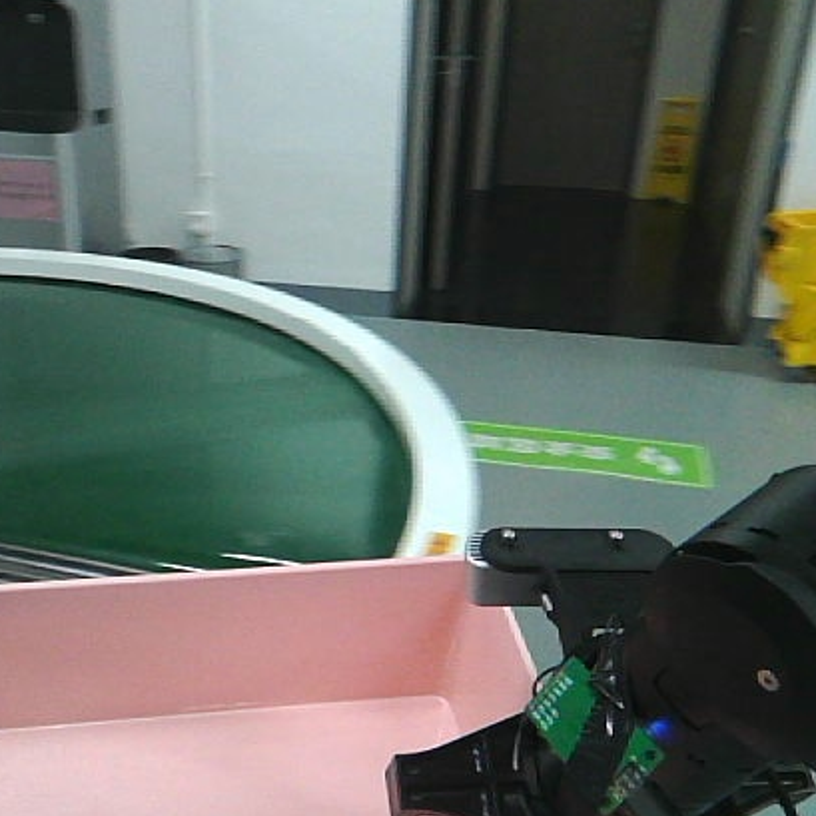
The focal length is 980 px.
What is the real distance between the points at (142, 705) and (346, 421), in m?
0.750
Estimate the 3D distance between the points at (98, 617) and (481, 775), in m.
0.214
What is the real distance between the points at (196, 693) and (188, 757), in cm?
3.3
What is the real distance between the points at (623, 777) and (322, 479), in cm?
83.7
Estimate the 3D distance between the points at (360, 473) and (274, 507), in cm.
12.6
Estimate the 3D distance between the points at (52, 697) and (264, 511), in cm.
53.6
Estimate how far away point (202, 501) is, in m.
1.071
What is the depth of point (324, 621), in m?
0.518
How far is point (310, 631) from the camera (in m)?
0.520
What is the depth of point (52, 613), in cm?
48.3
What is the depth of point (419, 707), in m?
0.557
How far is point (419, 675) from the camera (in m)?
0.550
